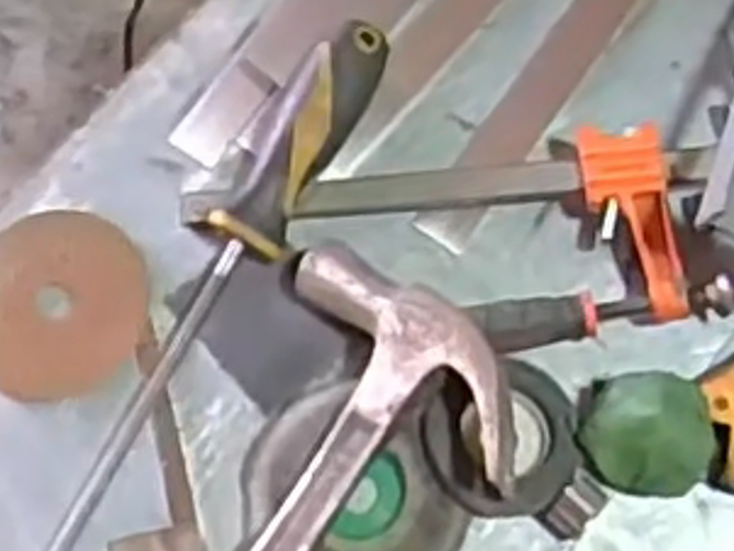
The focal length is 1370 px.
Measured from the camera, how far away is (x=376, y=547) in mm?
554

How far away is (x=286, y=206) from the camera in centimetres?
59.3

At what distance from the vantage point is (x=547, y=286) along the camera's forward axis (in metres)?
0.606

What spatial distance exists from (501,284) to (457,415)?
73 mm

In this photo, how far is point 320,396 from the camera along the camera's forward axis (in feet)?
1.902

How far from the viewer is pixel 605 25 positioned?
639 mm

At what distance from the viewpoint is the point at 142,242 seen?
0.618 m

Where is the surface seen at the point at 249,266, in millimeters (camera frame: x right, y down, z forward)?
(-51, -4, 599)

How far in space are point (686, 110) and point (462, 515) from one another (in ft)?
0.702

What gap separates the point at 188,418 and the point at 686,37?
0.287 m

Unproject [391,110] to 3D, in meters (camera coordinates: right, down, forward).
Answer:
(0.011, -0.076, 0.632)

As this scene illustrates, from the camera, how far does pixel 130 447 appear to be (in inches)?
23.23

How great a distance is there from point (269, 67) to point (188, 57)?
4.0 centimetres

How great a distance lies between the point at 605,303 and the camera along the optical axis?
0.597m

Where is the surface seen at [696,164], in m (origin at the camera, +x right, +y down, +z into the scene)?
(0.142, -0.048, 0.587)

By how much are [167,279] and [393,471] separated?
13.3cm

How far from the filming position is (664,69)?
2.079ft

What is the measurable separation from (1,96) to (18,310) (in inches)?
42.77
